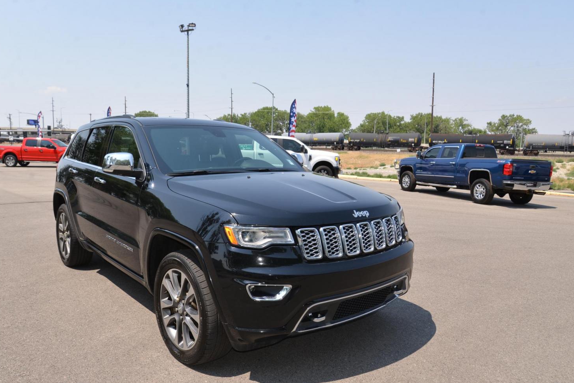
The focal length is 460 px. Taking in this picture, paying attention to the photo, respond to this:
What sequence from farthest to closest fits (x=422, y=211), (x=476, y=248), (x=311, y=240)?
(x=422, y=211) → (x=476, y=248) → (x=311, y=240)

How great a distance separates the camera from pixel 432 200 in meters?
14.6

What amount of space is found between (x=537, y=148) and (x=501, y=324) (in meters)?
66.4

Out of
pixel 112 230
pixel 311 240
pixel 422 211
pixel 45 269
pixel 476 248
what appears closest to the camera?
pixel 311 240

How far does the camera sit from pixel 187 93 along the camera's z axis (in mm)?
34149

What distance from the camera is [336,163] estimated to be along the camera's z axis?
62.2 ft

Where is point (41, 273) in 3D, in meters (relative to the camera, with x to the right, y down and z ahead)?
(-2.96, 1.00, 5.45)

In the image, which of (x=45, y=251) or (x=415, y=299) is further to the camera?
(x=45, y=251)

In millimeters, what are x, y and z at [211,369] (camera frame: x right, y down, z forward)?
(-541, 1277, 3246)

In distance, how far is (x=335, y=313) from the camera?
3057 mm

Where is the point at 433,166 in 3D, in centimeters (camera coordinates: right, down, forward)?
(522, -88, 1632)

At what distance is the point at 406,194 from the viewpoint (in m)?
16.5

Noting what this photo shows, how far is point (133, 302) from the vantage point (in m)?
4.57

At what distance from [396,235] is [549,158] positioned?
4675cm

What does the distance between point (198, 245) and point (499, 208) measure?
1214 cm

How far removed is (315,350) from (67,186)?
3.71 metres

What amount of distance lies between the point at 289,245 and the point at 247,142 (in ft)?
6.75

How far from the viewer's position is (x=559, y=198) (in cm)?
1645

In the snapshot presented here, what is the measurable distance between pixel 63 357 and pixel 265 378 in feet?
5.05

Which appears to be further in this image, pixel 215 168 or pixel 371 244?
pixel 215 168

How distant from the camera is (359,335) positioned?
3.85 meters

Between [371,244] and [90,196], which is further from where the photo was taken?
[90,196]

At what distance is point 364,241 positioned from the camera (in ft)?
10.5
